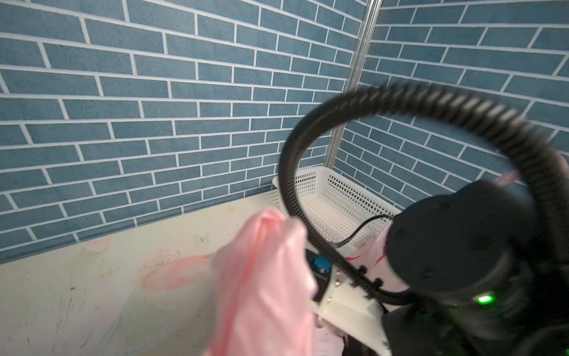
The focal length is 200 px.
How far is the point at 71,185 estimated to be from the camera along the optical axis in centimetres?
43.8

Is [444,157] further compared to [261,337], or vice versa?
[444,157]

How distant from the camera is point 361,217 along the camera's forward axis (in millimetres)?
695

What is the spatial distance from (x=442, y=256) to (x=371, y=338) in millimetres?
99

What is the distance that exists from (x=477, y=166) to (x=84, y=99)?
0.963 m

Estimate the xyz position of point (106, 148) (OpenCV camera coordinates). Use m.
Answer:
(-0.402, -0.063, 0.450)

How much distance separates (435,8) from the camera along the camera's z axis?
0.629 meters

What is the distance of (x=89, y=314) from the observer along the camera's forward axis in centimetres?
34.6

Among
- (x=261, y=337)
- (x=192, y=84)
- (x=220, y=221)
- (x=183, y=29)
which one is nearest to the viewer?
(x=261, y=337)

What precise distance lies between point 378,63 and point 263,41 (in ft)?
1.441

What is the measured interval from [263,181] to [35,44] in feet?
1.995

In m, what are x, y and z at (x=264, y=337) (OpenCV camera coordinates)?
(-0.007, 0.054, 0.071)

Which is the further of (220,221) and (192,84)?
(220,221)

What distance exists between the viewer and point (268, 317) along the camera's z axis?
0.081m

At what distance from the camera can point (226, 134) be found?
0.614 metres

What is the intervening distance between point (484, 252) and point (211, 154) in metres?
0.608

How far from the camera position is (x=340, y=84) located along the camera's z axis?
2.711 feet

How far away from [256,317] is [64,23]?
54.0 centimetres

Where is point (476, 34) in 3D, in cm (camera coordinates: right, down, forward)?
(49.3, -34.4, 57.2)

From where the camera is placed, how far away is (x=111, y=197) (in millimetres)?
496

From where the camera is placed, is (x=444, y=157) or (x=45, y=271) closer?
(x=45, y=271)

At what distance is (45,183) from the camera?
0.410m

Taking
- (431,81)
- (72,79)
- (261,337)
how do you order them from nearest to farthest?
(261,337) → (72,79) → (431,81)
